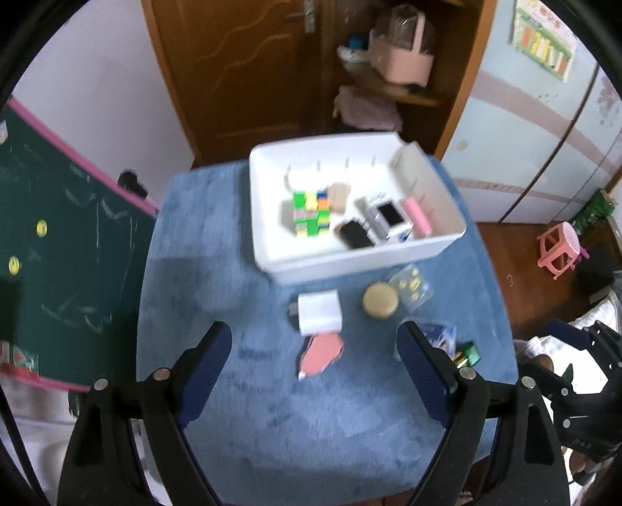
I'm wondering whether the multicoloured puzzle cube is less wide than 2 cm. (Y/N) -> N.
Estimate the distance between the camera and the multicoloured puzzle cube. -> Around 35.3 cm.
